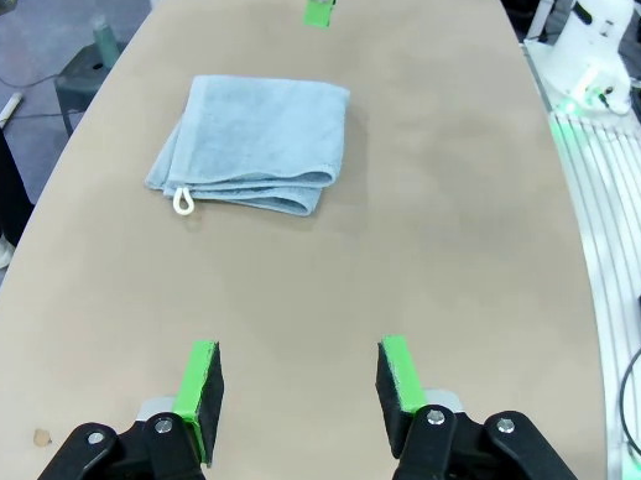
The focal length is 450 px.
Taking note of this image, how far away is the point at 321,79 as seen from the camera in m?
0.543

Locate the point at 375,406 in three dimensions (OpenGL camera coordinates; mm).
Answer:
(45, -134, -343)

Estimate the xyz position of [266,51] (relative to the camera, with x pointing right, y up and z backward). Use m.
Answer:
(-0.071, 0.257, -0.573)

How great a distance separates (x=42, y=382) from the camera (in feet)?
1.082

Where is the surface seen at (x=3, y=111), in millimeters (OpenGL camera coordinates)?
(-1509, 618, -1707)

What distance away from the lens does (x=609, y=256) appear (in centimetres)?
59.8

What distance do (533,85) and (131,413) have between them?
2.100 feet

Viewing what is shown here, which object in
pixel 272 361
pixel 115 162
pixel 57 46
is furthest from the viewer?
pixel 57 46

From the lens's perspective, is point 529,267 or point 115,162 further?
point 115,162

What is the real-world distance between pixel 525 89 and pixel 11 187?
1219mm

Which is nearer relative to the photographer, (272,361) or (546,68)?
(272,361)

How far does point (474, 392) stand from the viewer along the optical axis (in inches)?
13.83

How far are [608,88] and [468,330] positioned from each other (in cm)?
67.9

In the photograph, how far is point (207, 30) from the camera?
600 millimetres

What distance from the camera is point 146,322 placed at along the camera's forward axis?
0.369 metres

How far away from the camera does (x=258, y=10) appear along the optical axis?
63.2 centimetres

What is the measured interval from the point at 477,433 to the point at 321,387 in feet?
0.862

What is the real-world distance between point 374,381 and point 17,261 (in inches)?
14.56

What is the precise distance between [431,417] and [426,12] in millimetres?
705

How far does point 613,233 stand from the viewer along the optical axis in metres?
0.622

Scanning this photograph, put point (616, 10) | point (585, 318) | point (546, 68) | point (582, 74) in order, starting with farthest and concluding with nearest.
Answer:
point (546, 68) > point (582, 74) > point (616, 10) > point (585, 318)

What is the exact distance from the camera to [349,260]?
41.1cm

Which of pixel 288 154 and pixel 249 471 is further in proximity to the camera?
pixel 288 154
